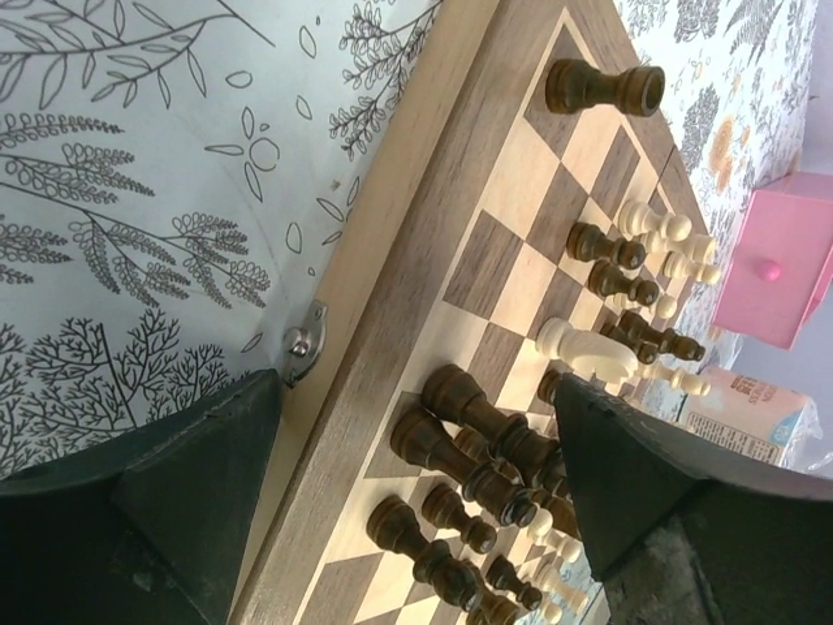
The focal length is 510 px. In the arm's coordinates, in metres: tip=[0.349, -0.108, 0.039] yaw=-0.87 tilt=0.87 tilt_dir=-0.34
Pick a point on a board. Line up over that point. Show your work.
Board: at (478, 270)
Going straight down, the gripper lands at: (395, 373)
Offset right in the image ≈ 0.037 m
Offset up in the image ≈ 0.024 m
Image right, in the arm's axes = (cos(yaw), sin(yaw)) = (cos(-0.87), sin(-0.87)) = (0.645, -0.764)
Image up, in the arm's axes = (-sin(yaw), cos(yaw)) = (0.764, 0.645)
Move = offset right × image right + offset up × image up = 0.037 × (0.645, -0.764) + 0.024 × (0.764, 0.645) = (0.042, -0.013) m
Target = tip + move = (0.349, -0.108) + (0.042, -0.013) = (0.391, -0.121) m
Length of the move = √(0.042² + (-0.013)²) = 0.044 m
Lined up already (within 0.02 m)? 0.044 ≥ 0.02, so no
